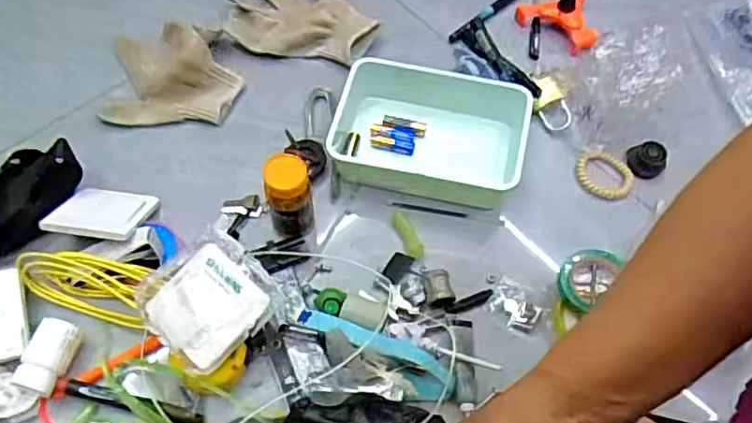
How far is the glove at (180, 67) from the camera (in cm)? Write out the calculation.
Edge pixels: (97, 109), (232, 108)
Real size ≈ 15.3 cm
Apparent size = √((232 - 97)² + (109 - 108)²) = 135 px
Focal length ≈ 610 px
Distance from the camera = focal length · real size / apparent size = 610 · 15.3 / 135 = 69.1 cm
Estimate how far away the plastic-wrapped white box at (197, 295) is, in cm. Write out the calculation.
Edge pixels: (163, 344), (253, 260)
Real size ≈ 11.0 cm
Apparent size = √((253 - 163)² + (344 - 260)²) = 123 px
Distance from the camera = focal length · real size / apparent size = 610 · 11.0 / 123 = 54.6 cm
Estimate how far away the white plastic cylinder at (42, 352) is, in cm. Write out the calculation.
Edge pixels: (66, 320), (29, 390)
Real size ≈ 7.3 cm
Apparent size = √((66 - 29)² + (390 - 320)²) = 79 px
Distance from the camera = focal length · real size / apparent size = 610 · 7.3 / 79 = 56.4 cm
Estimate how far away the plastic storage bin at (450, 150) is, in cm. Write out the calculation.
Edge pixels: (333, 114), (526, 153)
Real size ≈ 20.8 cm
Apparent size = √((526 - 333)² + (153 - 114)²) = 197 px
Distance from the camera = focal length · real size / apparent size = 610 · 20.8 / 197 = 64.4 cm
